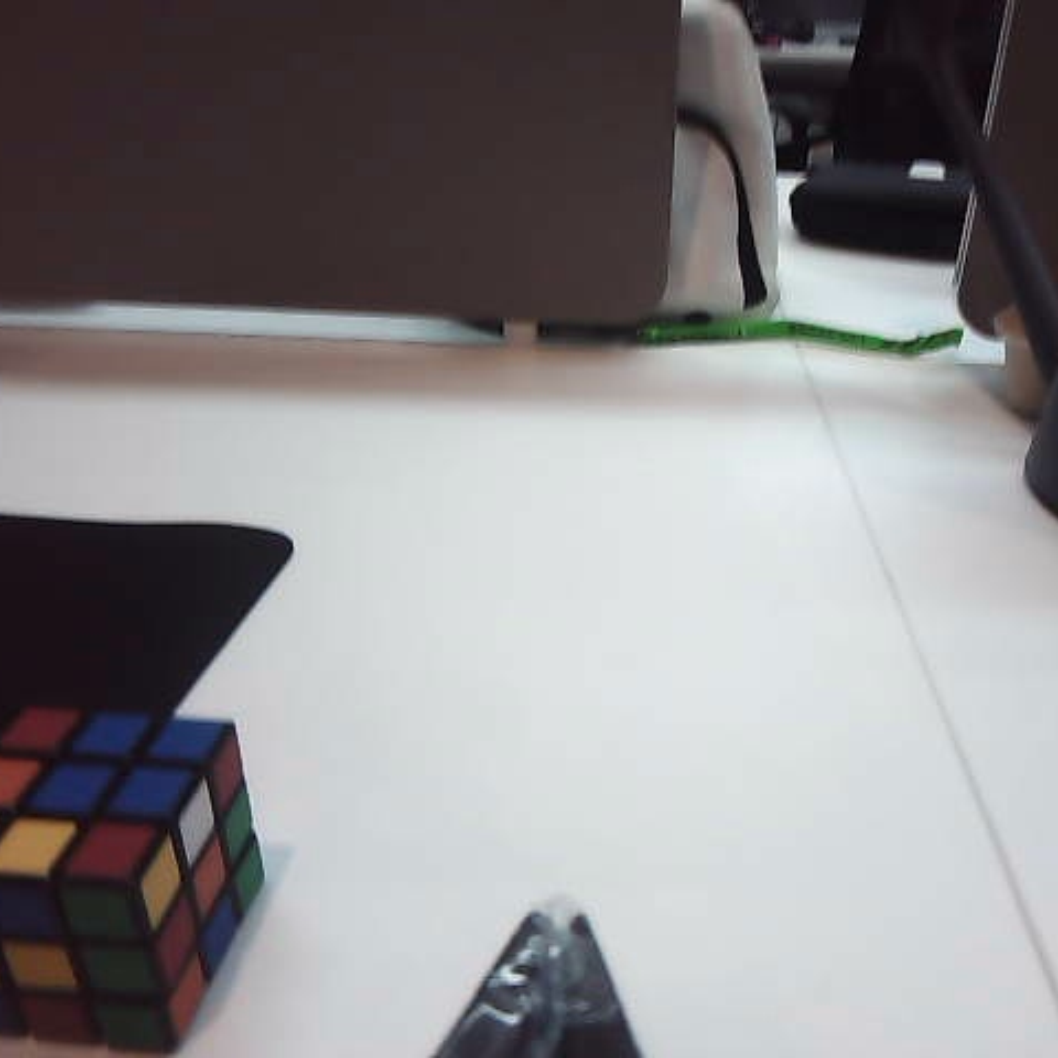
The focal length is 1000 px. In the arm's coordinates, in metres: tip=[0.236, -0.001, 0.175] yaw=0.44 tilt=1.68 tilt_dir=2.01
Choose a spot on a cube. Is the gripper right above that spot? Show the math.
Cube: pixel (95, 847)
Going straight down, the gripper lands: below the picture
Gap right in the picture ≈ -0.117 m
Gap up in the picture ≈ 0.104 m
Picture right, in the arm's axes = (cos(yaw), sin(yaw)) = (cos(0.44), sin(0.44)) = (0.905, 0.426)
Picture up, in the arm's axes = (-sin(yaw), cos(yaw)) = (-0.426, 0.905)
Move = gap right × picture right + gap up × picture up = -0.117 × (0.905, 0.426) + 0.104 × (-0.426, 0.905) = (-0.150, 0.044) m
Target = tip + move = (0.236, -0.001) + (-0.150, 0.044) = (0.086, 0.043) m
Length of the move = √((-0.150)² + 0.044²) = 0.156 m
Lined up (within 0.02 m)? 0.156 ≥ 0.02, so no
